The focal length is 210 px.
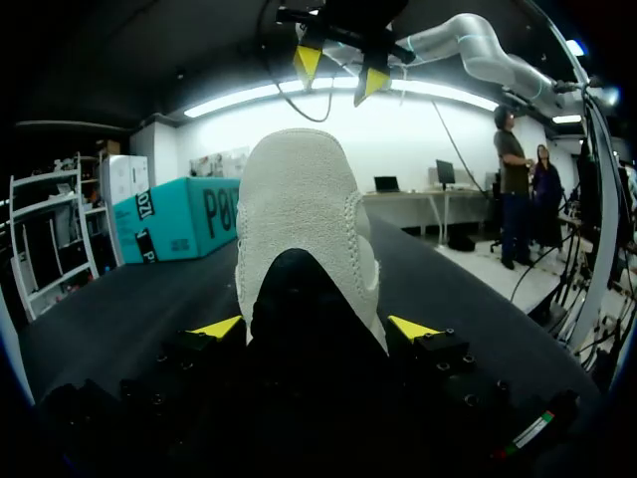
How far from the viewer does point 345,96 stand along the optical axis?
9.015 feet

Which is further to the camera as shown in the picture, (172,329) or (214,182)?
(214,182)

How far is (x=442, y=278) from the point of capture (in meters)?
0.195

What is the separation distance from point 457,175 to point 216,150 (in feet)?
13.703

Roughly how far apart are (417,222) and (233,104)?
147.03 inches

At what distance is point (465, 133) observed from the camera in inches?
107.58

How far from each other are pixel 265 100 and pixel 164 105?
6.102 feet

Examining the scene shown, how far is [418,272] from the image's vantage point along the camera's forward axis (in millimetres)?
218

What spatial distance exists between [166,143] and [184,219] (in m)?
3.809

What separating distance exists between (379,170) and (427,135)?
1.120 metres

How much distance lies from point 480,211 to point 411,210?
1472 mm

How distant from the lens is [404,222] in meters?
3.232

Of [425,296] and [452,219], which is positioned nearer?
[425,296]

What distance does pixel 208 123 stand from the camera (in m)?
2.911

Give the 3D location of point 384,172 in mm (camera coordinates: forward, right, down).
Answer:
(3013, 1044, -1111)

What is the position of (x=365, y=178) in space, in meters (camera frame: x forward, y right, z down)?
(3.047, 0.740, -1.003)

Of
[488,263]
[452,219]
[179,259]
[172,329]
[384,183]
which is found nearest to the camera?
[172,329]

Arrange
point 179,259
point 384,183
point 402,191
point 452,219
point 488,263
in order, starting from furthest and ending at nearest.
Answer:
point 452,219 > point 384,183 > point 402,191 > point 488,263 > point 179,259

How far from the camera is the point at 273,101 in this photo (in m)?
2.815

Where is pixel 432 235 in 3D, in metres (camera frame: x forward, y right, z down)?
(3.130, 1.915, -0.149)

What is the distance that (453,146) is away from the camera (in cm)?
282.7

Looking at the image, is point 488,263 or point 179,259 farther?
point 488,263

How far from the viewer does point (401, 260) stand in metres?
0.262
